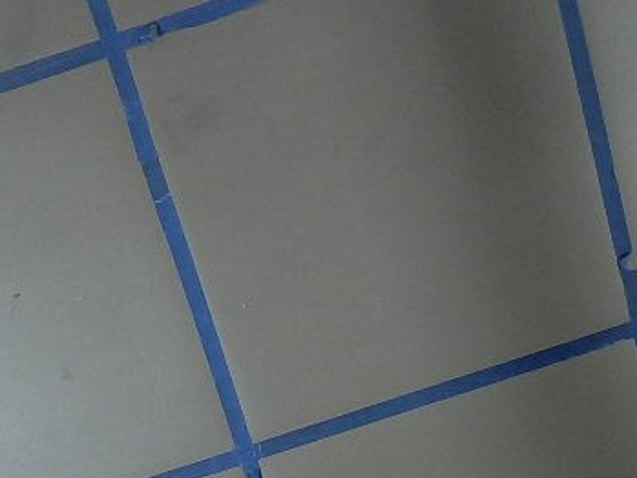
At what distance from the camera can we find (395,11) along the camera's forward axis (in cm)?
47.2

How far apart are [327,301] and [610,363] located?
17.1 centimetres

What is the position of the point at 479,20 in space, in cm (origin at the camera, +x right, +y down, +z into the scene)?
(8.5, -11.6, 47.9)

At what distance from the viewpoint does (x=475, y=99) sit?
1.588ft

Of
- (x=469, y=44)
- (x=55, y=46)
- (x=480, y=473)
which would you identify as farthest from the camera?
(x=480, y=473)

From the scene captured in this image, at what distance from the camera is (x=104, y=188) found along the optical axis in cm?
45.7

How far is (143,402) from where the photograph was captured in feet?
1.554

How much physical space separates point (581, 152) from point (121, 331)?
10.82 inches

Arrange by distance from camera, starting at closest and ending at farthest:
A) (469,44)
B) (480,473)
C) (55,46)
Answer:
1. (55,46)
2. (469,44)
3. (480,473)

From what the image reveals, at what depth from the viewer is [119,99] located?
1.487 feet

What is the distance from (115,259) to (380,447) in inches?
7.47

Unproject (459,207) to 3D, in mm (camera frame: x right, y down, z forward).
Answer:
(78, -17, 490)

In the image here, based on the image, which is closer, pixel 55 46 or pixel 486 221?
pixel 55 46

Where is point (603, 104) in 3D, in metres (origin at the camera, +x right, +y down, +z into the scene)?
(0.155, -0.073, 0.496)

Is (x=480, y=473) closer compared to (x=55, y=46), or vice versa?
(x=55, y=46)

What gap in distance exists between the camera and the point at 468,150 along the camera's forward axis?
48.7 cm

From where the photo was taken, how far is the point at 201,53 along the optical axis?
0.458m

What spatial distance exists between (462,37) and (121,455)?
0.300m

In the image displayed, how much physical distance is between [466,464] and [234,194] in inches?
8.33

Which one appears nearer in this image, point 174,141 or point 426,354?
point 174,141

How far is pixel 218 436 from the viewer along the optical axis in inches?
19.02

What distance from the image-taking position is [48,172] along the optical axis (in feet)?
1.480

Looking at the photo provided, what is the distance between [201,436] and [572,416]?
8.62 inches
